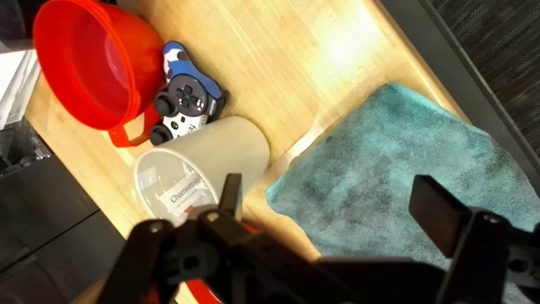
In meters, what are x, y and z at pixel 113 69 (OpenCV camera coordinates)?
(-0.203, -0.107, 0.402)

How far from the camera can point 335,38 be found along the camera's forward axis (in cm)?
27.8

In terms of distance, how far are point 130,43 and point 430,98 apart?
28.4cm

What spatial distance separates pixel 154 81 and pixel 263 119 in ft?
0.418

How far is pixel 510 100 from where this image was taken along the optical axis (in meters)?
1.031

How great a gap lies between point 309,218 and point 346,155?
0.072 m

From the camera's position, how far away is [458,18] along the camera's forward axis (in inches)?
39.93

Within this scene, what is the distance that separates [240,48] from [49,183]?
2.709 metres

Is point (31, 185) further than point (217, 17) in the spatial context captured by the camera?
Yes

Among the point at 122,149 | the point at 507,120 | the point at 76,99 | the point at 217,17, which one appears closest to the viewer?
the point at 217,17

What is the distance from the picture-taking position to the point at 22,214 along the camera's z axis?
2199 mm

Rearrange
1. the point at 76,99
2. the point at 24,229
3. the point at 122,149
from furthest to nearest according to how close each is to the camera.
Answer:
the point at 24,229 > the point at 122,149 > the point at 76,99

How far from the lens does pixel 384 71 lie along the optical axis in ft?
0.891

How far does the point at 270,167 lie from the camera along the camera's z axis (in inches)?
14.39

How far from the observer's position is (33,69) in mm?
505

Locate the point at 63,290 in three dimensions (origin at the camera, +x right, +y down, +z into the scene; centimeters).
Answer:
(-142.0, 95.0, 212.7)

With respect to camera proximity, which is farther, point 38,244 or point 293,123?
point 38,244

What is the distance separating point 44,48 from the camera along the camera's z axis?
0.350 m

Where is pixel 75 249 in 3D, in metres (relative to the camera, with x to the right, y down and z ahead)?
(-1.448, 0.723, 2.300)

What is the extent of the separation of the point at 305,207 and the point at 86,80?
0.311 m

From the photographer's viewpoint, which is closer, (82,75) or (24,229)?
(82,75)

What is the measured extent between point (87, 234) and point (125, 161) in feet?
7.614

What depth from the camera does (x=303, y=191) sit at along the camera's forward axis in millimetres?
300
